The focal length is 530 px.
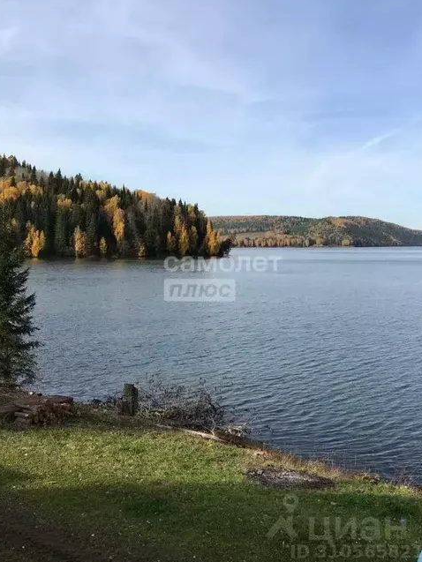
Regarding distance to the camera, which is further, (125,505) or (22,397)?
(22,397)

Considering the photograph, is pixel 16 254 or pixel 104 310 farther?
pixel 104 310

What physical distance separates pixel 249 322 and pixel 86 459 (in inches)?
1382

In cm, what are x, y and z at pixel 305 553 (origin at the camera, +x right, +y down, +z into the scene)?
(178, 513, 1004)

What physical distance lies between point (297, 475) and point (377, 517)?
3102 millimetres

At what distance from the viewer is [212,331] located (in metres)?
44.9

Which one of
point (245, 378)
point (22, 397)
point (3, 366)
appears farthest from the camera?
point (245, 378)

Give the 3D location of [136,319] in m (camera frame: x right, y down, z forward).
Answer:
(-6.94, 3.65, 49.95)

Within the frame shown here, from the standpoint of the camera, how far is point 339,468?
17376 mm

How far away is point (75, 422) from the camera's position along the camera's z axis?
735 inches

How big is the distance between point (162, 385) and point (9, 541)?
1908 centimetres

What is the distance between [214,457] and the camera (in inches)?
624

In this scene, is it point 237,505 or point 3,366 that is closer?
point 237,505

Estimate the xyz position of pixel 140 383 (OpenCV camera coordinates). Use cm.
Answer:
(-384, 563, 2937)

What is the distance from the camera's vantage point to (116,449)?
1588 cm

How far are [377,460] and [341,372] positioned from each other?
12273 millimetres

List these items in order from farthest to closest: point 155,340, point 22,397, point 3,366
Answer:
1. point 155,340
2. point 3,366
3. point 22,397

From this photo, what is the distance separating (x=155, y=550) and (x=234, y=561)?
1458 millimetres

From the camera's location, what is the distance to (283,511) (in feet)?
38.8

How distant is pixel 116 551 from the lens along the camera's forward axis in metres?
9.77

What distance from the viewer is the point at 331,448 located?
20854 millimetres

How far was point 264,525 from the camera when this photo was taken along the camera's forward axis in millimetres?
11071

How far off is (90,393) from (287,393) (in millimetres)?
10154
